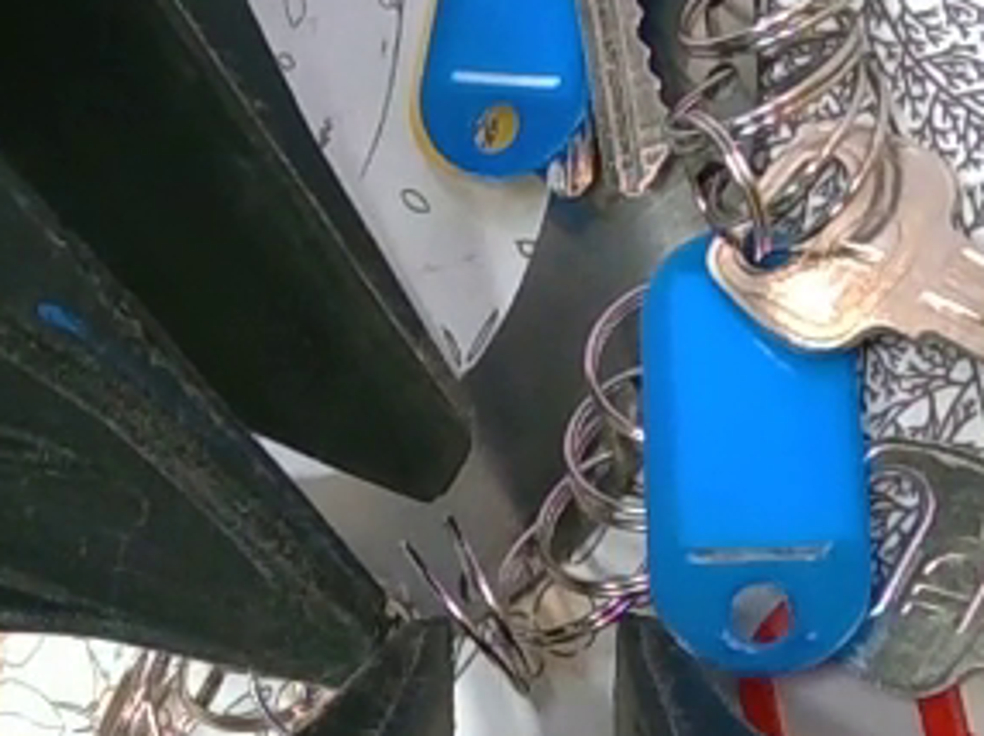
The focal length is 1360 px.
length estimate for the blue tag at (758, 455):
4 centimetres.
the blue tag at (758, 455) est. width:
2 centimetres.
